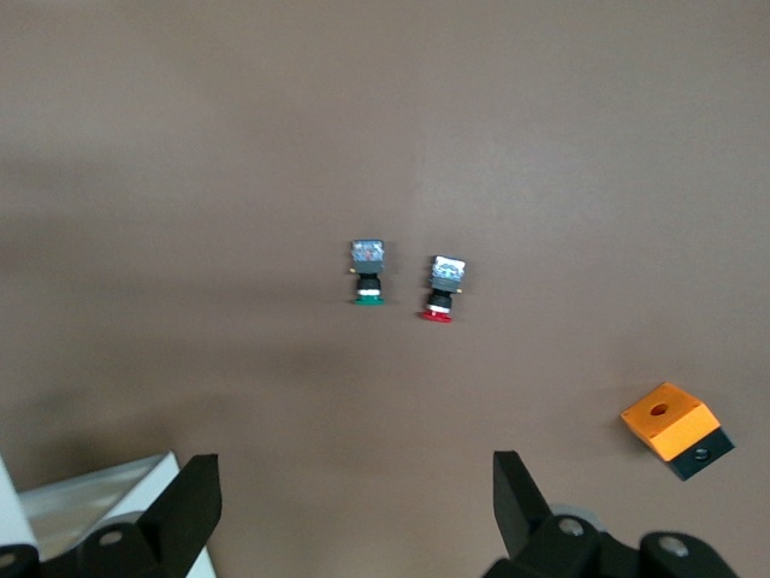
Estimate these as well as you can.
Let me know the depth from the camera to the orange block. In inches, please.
Approximately 20.7 inches.
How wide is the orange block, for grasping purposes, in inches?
Approximately 3.0 inches.
